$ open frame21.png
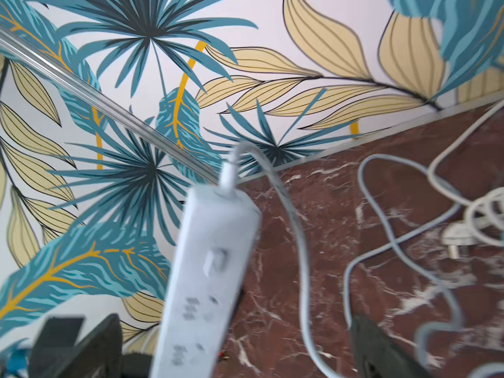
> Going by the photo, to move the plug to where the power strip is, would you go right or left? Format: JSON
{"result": "left"}
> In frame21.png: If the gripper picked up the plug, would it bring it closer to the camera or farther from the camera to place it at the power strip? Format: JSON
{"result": "closer"}
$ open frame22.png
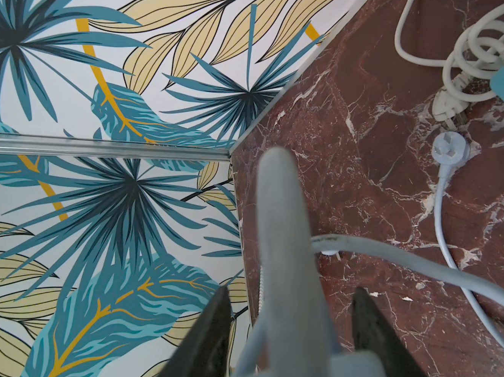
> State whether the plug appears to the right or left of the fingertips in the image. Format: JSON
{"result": "right"}
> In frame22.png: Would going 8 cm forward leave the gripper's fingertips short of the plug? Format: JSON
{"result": true}
